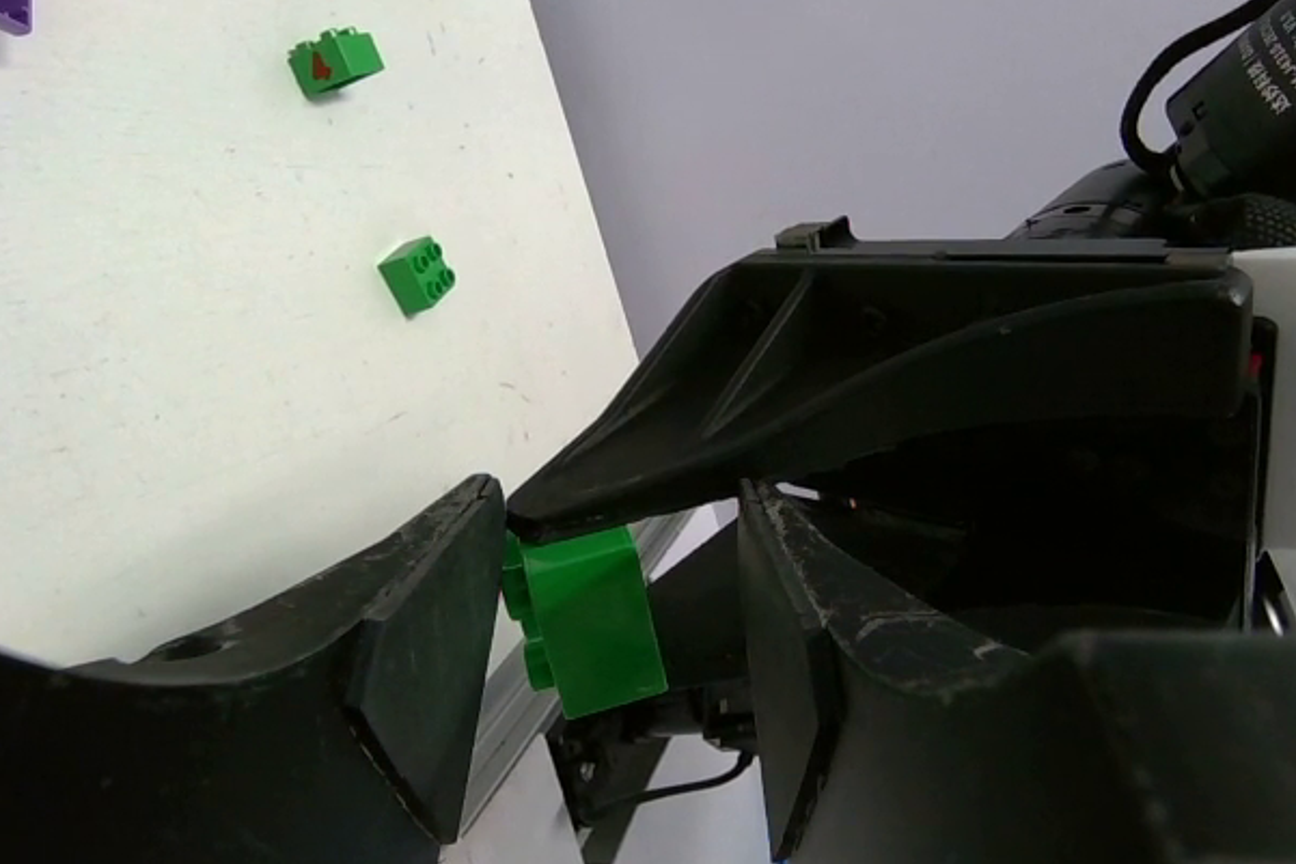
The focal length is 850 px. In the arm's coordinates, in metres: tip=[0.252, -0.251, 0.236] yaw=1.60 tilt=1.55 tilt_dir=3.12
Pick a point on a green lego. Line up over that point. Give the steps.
Green lego: at (576, 593)
Going straight down, the gripper lands at: (619, 497)
Offset right in the image ≈ 0.001 m
Offset up in the image ≈ -0.017 m
Image right, in the arm's axes = (cos(yaw), sin(yaw)) = (cos(1.60), sin(1.60)) = (-0.029, 1.000)
Image up, in the arm's axes = (-sin(yaw), cos(yaw)) = (-1.000, -0.029)
Move = offset right × image right + offset up × image up = 0.001 × (-0.029, 1.000) + (-0.017) × (-1.000, -0.029) = (0.017, 0.001) m
Goal = tip + move = (0.252, -0.251) + (0.017, 0.001) = (0.269, -0.250) m
Distance to move = √(0.017² + 0.001²) = 0.017 m
Lined up to begin with (within 0.02 m)? 0.017 < 0.02, so yes
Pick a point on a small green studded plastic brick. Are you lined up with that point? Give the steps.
Small green studded plastic brick: at (415, 274)
Going straight down, the gripper lands at: (619, 497)
Offset right in the image ≈ 0.129 m (as if seen from straight overhead; perspective puts the point's pixel left of the landing spot)
Offset up in the image ≈ 0.249 m
Image right, in the arm's axes = (cos(yaw), sin(yaw)) = (cos(1.60), sin(1.60)) = (-0.029, 1.000)
Image up, in the arm's axes = (-sin(yaw), cos(yaw)) = (-1.000, -0.029)
Move = offset right × image right + offset up × image up = 0.129 × (-0.029, 1.000) + 0.249 × (-1.000, -0.029) = (-0.253, 0.122) m
Goal = tip + move = (0.252, -0.251) + (-0.253, 0.122) = (-0.001, -0.129) m
Distance to move = √((-0.253)² + 0.122²) = 0.281 m
Lined up (within 0.02 m)? 0.281 ≥ 0.02, so no
